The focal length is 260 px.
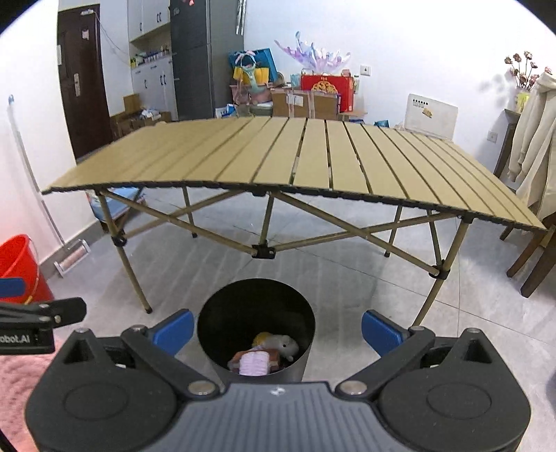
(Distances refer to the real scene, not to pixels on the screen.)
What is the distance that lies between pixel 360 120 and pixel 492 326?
1.953 m

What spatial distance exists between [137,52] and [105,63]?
0.494 meters

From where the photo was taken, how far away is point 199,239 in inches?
43.74

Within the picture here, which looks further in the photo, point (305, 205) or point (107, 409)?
point (305, 205)

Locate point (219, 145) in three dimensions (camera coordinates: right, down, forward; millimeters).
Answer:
(-142, -248, 560)

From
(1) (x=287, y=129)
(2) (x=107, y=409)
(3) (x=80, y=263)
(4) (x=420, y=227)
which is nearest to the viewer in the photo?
(2) (x=107, y=409)

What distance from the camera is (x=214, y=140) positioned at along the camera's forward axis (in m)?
0.593

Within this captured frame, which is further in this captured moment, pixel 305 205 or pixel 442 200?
pixel 305 205

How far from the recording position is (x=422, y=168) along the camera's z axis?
0.469 m

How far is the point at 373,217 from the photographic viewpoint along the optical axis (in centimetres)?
124.0

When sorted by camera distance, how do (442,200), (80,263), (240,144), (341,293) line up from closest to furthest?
(442,200) < (240,144) < (341,293) < (80,263)

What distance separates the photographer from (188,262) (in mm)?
989

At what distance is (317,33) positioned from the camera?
1.708 m

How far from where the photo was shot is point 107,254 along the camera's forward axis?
1.029 m

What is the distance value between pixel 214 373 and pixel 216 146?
1.934 feet

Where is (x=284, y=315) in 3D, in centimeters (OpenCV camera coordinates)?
(1.1, 15.0, 59.2)

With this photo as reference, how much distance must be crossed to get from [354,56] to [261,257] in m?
2.171

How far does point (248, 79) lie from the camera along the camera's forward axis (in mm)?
1930

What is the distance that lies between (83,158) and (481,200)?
12.484 feet

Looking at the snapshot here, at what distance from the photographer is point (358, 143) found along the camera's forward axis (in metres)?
0.571

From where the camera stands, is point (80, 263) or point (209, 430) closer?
point (209, 430)

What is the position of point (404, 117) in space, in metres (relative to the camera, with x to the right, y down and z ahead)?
(1.081, -1.150, 1.828)

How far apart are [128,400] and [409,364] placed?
7.6cm
